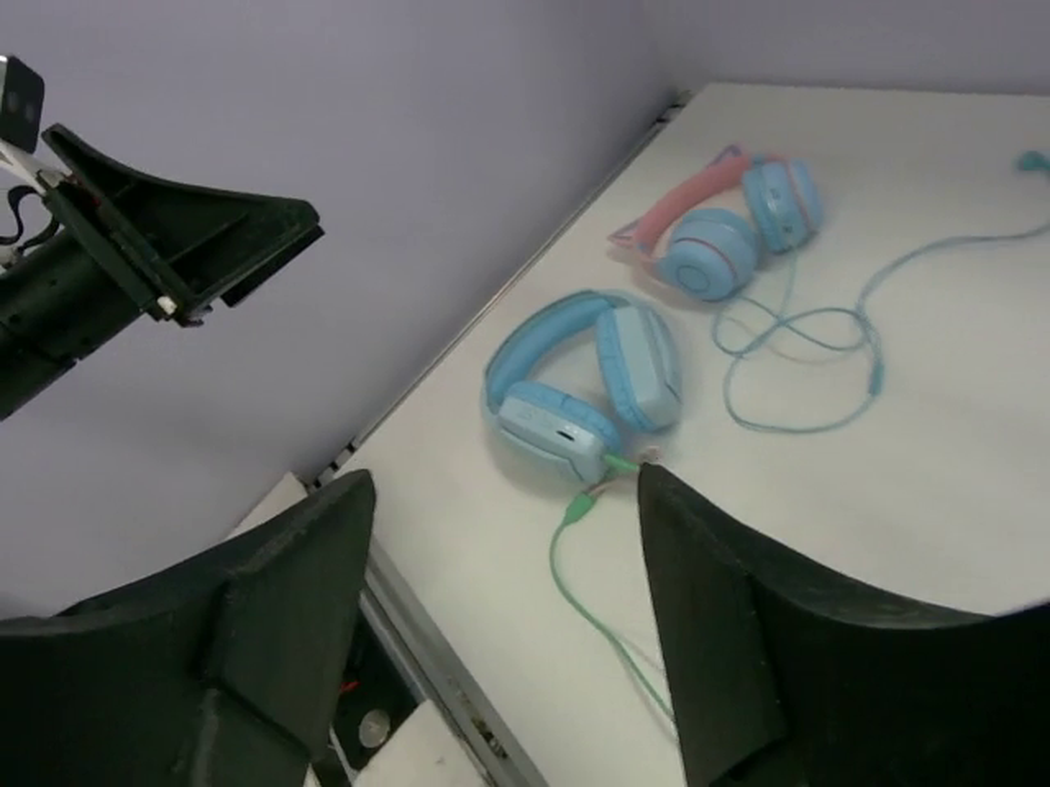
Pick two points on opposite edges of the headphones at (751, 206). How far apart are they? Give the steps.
Actual size ≈ 15.9 cm
Endpoints: (655, 277), (806, 167)
Size in the image = sqrt((806 - 655)^2 + (277 - 167)^2) = 187 px
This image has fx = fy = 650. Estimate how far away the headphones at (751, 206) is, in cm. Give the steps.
Distance = focal length * actual size / size in the image = 650 * 15.9 / 187 = 55.3 cm
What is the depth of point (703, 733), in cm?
9.7
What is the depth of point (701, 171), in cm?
69.0
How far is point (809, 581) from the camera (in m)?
0.08
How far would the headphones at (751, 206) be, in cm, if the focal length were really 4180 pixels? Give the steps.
Distance = focal length * actual size / size in the image = 4180 * 15.9 / 187 = 355.4 cm
